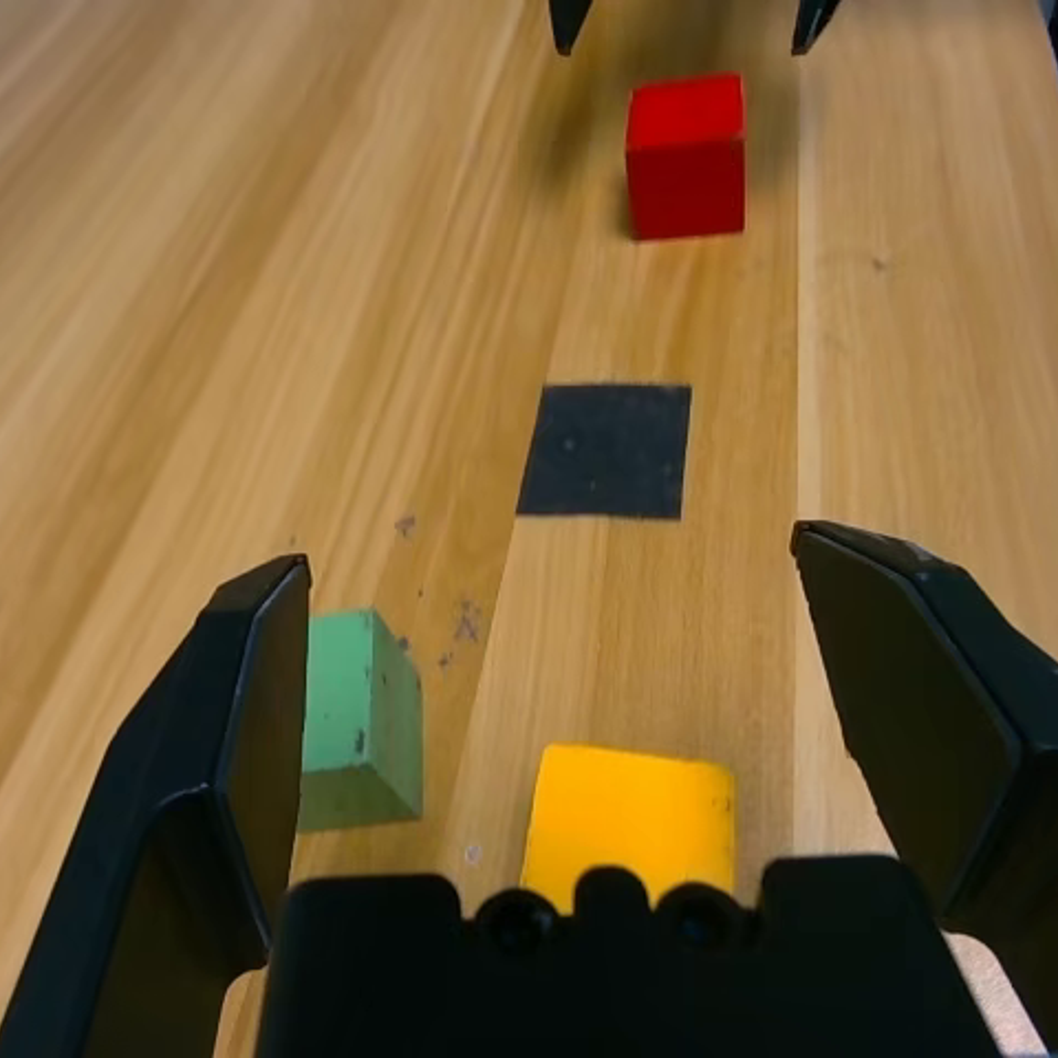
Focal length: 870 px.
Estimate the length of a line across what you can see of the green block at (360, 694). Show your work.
Actual size ≈ 5.2 cm
Endpoints: (360, 611), (360, 825)
Size in the image = 825 - 611 = 214 px
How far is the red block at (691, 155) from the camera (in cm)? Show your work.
Actual size ≈ 3.7 cm
Endpoints: (626, 161), (744, 152)
Size in the image = √((744 - 626)² + (161 - 152)²) = 118 px
Depth = focal length × actual size / size in the image = 870 × 3.7 / 118 = 27.3 cm
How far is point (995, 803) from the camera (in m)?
0.08
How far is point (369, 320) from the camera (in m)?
0.33
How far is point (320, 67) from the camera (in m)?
0.45
